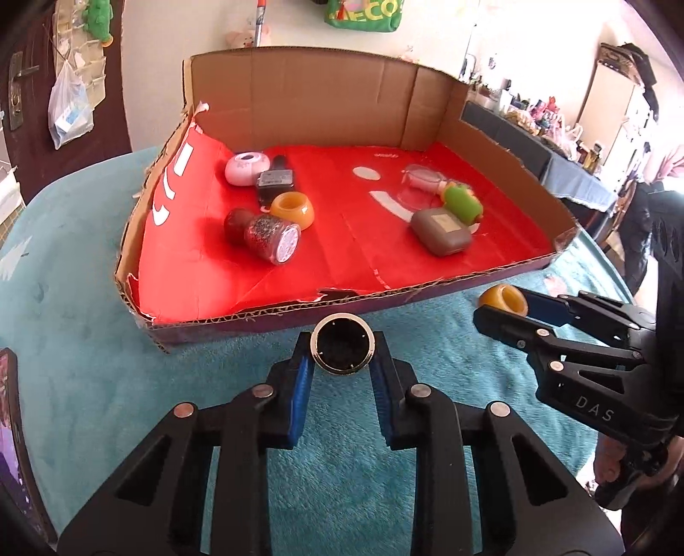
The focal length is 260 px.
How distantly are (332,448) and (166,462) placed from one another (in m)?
0.089

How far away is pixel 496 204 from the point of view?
27.8 cm

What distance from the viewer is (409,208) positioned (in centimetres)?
25.4

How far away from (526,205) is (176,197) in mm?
351

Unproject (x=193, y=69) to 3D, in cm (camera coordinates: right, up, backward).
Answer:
(-16.2, 22.6, -19.2)

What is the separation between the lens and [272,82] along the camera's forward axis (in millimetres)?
241

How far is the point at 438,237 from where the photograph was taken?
0.664 feet

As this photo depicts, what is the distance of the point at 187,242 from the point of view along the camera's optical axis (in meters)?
0.156

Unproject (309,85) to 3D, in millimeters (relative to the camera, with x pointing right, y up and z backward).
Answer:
(-36, 226, -257)

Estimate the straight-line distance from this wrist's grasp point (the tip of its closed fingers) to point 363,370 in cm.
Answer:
2.8

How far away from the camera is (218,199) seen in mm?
205

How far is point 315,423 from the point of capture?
0.119 metres

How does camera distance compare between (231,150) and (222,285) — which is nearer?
(222,285)

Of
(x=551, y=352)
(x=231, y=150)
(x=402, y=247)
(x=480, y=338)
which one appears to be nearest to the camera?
(x=551, y=352)

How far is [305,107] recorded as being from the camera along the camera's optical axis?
0.278m

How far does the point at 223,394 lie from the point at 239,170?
7.67 inches

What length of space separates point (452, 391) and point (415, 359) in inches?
1.24

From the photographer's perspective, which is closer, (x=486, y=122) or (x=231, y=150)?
(x=231, y=150)

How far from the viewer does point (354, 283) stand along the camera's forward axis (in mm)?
176

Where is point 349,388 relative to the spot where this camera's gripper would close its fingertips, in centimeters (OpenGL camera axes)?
(0.6, -2.8, -0.5)

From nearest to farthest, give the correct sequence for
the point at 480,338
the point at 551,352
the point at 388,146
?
the point at 551,352, the point at 480,338, the point at 388,146

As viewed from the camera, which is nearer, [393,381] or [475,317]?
[393,381]

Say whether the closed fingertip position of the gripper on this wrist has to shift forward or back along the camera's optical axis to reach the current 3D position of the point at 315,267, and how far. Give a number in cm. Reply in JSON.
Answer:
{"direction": "forward", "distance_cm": 5.3}

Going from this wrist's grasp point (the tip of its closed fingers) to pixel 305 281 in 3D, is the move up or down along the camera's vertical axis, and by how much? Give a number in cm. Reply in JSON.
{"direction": "up", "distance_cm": 2.9}

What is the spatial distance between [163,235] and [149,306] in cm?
6.0

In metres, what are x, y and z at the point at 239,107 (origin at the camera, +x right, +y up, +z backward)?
(-0.119, 0.195, -0.251)

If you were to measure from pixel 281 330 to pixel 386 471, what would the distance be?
10.1 centimetres
